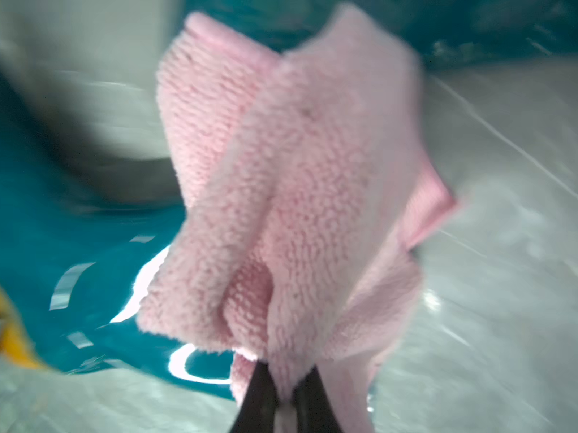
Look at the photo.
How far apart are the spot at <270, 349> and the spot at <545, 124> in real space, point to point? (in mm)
166 millimeters
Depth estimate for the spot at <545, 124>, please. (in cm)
12.9 centimeters
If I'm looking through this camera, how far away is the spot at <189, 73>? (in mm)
72 millimeters
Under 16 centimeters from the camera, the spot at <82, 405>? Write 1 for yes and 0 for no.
0
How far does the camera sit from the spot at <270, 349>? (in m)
0.069 meters
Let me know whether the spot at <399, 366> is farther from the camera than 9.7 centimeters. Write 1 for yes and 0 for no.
1
